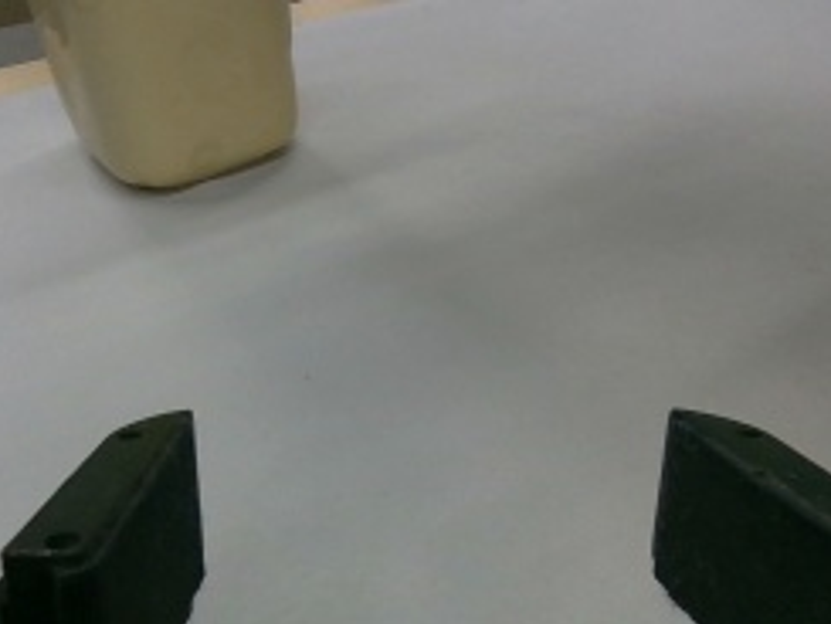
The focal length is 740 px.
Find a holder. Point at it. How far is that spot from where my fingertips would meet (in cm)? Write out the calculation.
Where the fingertips would meet: at (431, 456), depth ~ 11.4 cm
Holder: at (167, 86), depth ~ 26.3 cm
Forward = object depth - fingertip depth = 26.3 - 11.4 = 14.9 cm
Right of the fingertips ~ -8.2 cm
Down from the fingertips ~ -12.3 cm
Total distance = sqrt(forward**2 + right**2 + down**2) = sqrt(14.9**2 + (-8.2)**2 + (-12.3)**2) = 21.0 cm
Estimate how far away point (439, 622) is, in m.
0.167
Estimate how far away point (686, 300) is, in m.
0.246
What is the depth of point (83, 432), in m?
0.209
